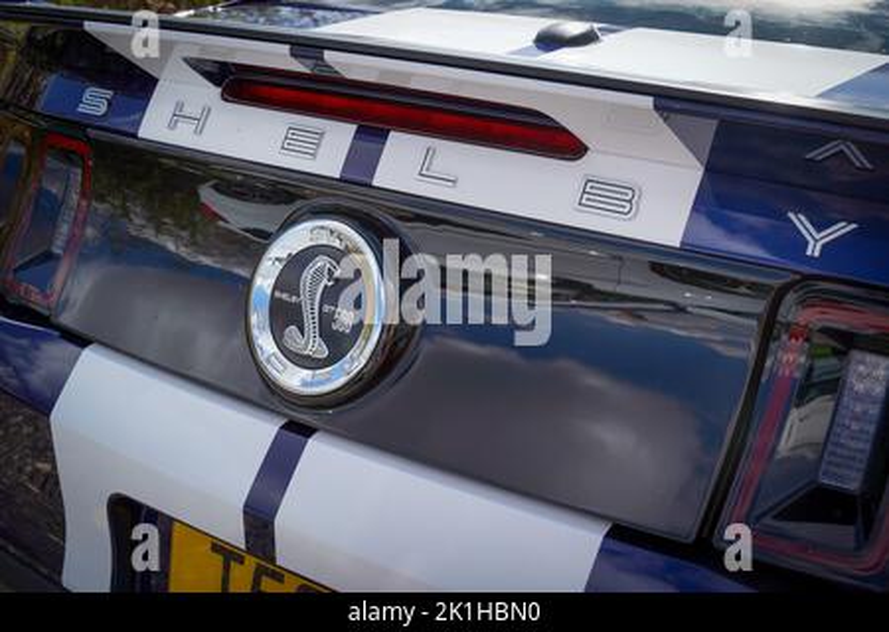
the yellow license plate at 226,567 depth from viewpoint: 1282 mm.
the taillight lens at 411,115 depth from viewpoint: 1257 mm.
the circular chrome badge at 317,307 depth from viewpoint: 1271 mm.
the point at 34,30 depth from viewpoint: 1485 mm.
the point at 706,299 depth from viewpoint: 1154 mm.
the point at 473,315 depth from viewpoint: 1236 mm.
